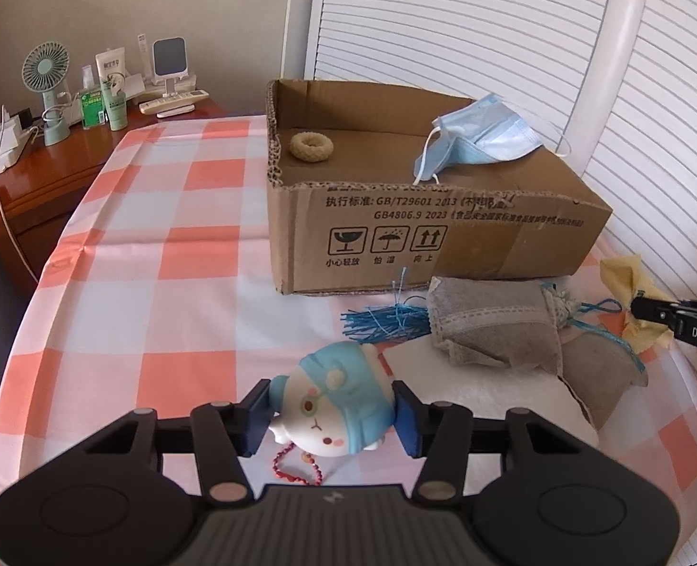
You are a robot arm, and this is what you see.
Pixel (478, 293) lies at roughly 20 centimetres from the camera.
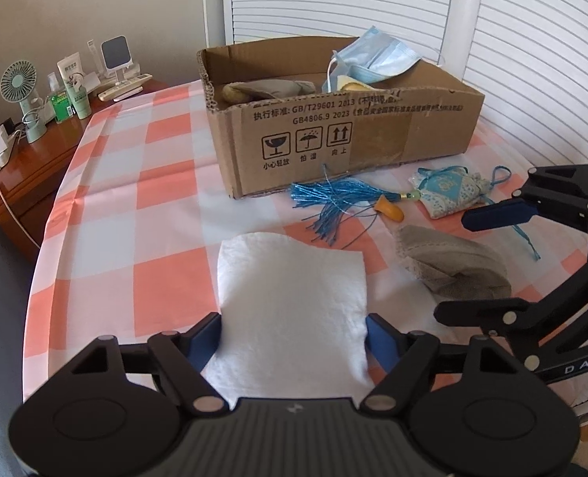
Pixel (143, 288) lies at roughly 17 centimetres from the camera.
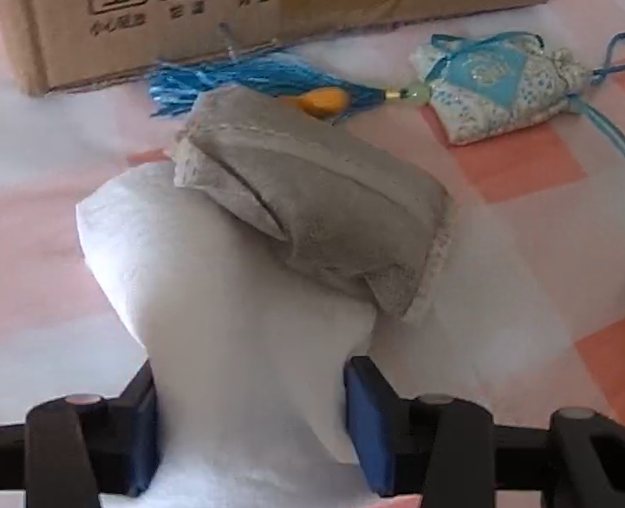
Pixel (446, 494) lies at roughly 8 centimetres from the camera.
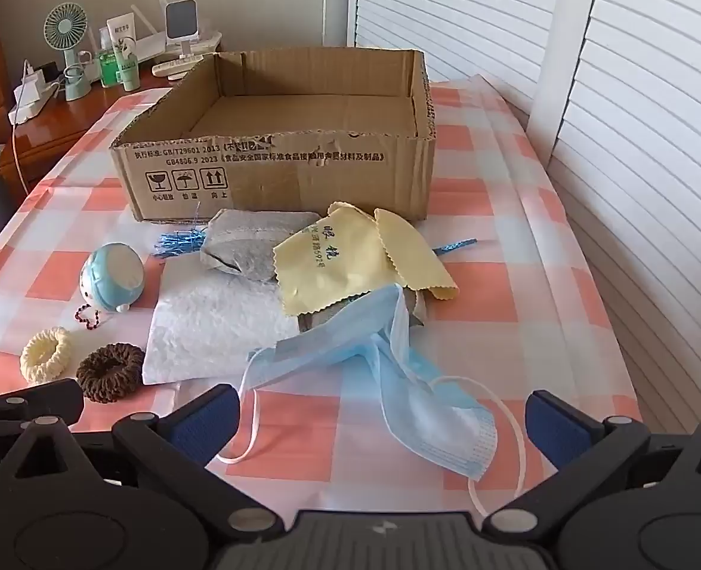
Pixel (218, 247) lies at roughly 30 centimetres from the camera.
